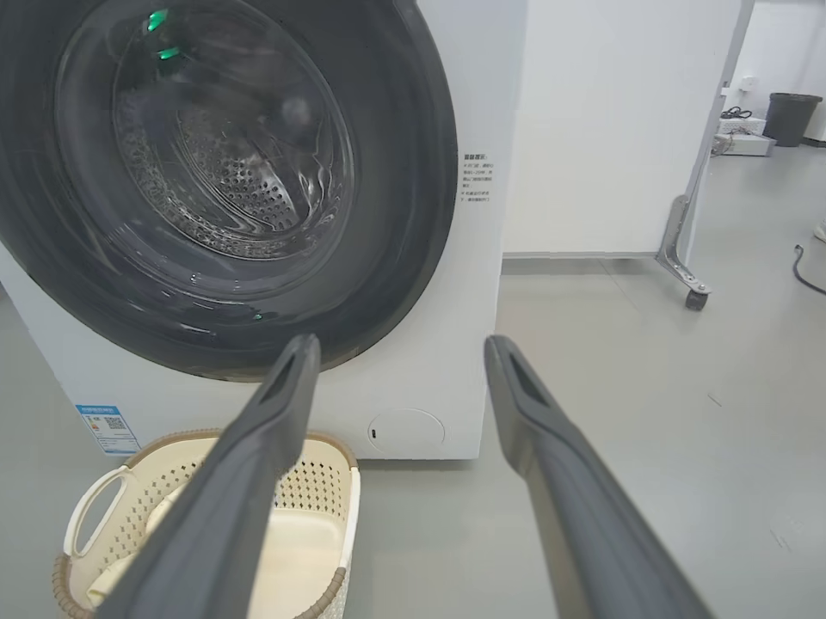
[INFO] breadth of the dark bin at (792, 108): 9.1 in.
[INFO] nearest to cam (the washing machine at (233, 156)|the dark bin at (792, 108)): The washing machine.
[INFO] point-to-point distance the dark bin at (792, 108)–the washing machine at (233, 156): 132.0 in.
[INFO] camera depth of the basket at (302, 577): 21.1 in.
